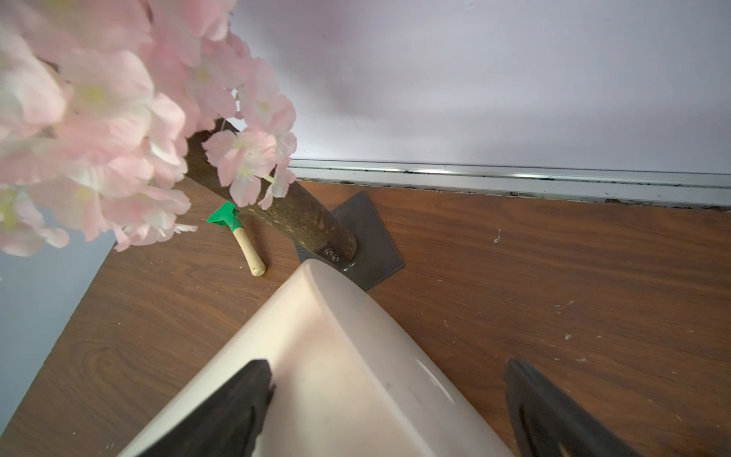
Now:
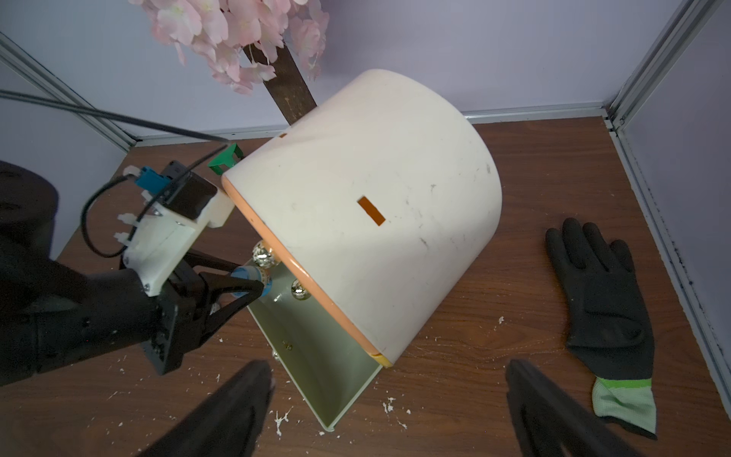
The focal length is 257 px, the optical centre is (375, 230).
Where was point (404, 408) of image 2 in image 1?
out of view
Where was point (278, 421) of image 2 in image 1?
out of view
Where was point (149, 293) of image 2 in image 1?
out of view
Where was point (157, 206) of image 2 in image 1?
moved
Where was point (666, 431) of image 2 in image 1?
out of view
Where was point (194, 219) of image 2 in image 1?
moved
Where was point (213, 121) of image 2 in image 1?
hidden
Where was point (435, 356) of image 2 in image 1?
out of view
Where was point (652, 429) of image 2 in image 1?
out of view
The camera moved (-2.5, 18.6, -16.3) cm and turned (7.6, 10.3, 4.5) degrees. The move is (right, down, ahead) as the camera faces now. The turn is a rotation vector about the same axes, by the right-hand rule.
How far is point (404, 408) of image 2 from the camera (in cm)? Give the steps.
In image 1: out of view, so can't triangulate
Depth by eye ≈ 32.8 cm
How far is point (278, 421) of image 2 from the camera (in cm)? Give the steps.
In image 1: out of view, so can't triangulate
Depth by eye ≈ 34.5 cm
